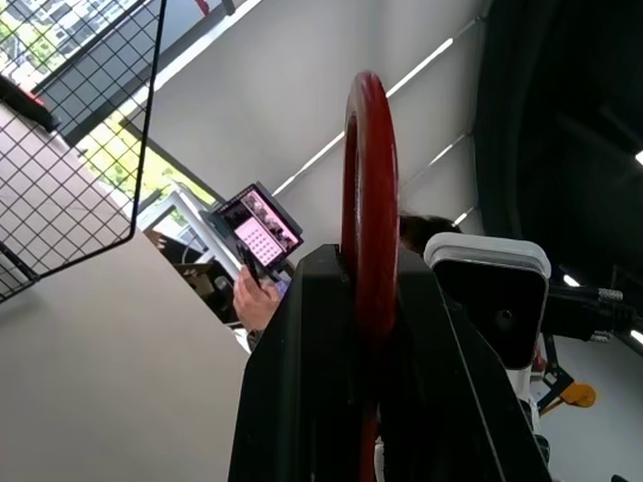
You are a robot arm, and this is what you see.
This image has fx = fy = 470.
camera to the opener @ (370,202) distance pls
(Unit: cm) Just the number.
6.4
